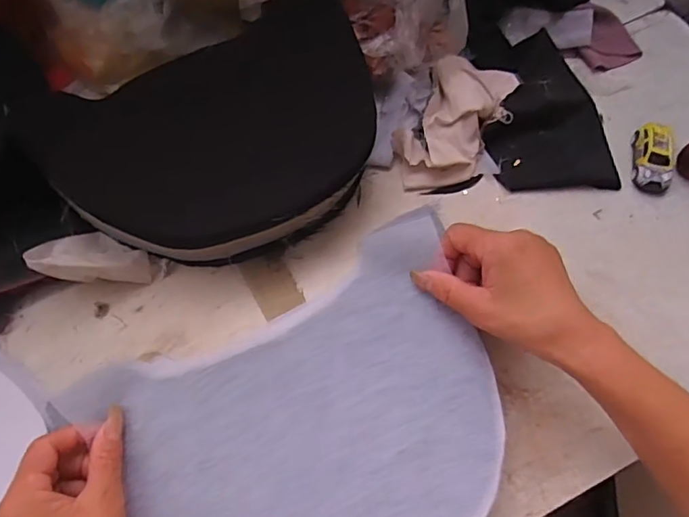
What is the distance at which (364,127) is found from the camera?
1.420 feet

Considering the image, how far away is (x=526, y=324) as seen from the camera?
333 millimetres

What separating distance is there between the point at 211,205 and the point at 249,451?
0.624 ft

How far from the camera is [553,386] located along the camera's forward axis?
40.0 centimetres

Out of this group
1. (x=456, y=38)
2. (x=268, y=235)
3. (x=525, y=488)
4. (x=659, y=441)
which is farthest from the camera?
(x=456, y=38)

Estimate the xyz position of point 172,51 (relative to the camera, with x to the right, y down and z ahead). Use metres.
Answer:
(-0.167, -0.202, 0.516)

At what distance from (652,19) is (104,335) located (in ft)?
2.008

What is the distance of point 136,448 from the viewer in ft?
1.131

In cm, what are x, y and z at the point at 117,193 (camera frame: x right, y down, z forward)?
(-17.6, -5.1, 41.1)

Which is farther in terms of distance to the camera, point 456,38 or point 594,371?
point 456,38

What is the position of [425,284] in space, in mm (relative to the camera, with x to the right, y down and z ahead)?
(57, 18, 377)

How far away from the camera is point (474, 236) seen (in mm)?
355

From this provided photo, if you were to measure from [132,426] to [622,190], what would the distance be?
0.433m

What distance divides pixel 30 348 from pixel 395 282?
0.294m

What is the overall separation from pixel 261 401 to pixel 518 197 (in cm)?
28.2

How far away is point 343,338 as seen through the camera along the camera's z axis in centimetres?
36.7

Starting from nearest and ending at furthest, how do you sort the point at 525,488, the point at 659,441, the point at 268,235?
the point at 659,441 → the point at 525,488 → the point at 268,235

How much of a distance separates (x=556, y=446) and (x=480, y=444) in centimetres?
7.9

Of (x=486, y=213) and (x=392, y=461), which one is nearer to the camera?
(x=392, y=461)

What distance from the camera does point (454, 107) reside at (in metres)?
0.478

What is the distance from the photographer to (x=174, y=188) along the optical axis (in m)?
0.424

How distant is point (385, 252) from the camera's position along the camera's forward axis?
0.391m
